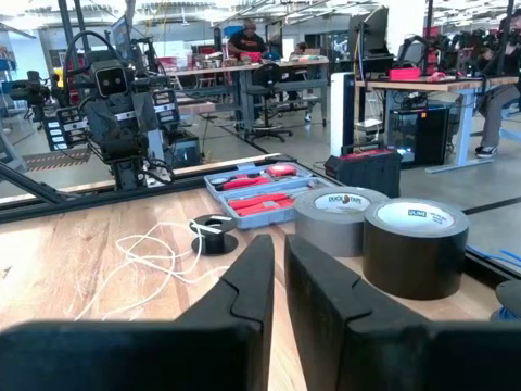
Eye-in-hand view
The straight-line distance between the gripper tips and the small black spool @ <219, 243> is 15.4in.
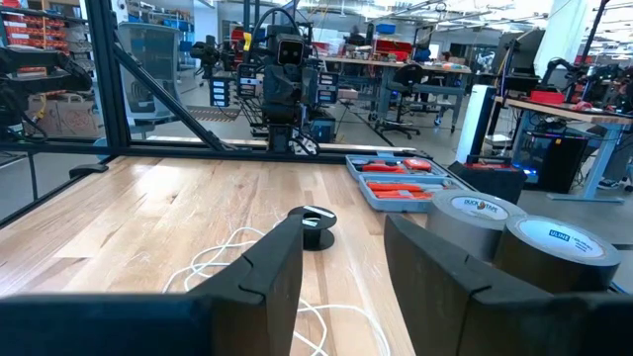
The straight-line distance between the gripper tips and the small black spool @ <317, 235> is 12.8in.
